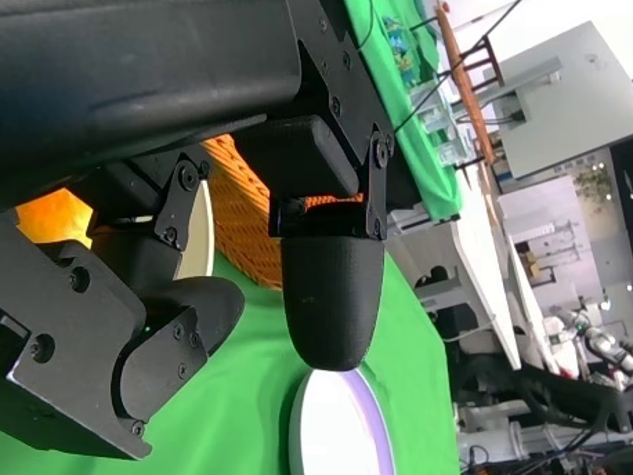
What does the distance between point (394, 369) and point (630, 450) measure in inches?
121.71

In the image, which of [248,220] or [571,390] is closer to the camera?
[248,220]

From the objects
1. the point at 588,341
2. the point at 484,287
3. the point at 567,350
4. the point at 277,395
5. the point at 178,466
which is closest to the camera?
the point at 178,466

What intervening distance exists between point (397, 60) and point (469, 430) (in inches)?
97.84

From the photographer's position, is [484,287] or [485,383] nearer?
[484,287]

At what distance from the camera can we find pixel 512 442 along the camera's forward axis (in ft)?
9.123

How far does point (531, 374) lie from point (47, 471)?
1976mm

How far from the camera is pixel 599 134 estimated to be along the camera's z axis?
1.367 metres

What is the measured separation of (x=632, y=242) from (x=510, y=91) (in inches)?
166.24

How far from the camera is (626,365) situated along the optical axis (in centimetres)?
231.6

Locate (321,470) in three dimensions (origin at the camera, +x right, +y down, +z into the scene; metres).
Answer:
(0.004, 0.213, 0.487)

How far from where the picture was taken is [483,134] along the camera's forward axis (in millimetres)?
1221

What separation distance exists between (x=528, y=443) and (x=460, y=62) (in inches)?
90.40

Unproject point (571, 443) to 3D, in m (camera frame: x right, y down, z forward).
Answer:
(1.254, 1.017, 2.617)

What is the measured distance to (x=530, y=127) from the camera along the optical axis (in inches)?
59.71

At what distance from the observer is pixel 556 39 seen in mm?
1628

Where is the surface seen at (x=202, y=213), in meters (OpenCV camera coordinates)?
(-0.065, -0.014, 0.310)

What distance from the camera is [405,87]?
3.422 feet

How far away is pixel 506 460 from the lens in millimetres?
2801

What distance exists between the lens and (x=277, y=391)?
469 millimetres

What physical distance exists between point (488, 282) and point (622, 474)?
2357mm

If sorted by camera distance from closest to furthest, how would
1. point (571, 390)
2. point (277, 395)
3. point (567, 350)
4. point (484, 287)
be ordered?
point (277, 395) < point (484, 287) < point (571, 390) < point (567, 350)

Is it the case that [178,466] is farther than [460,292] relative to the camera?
No
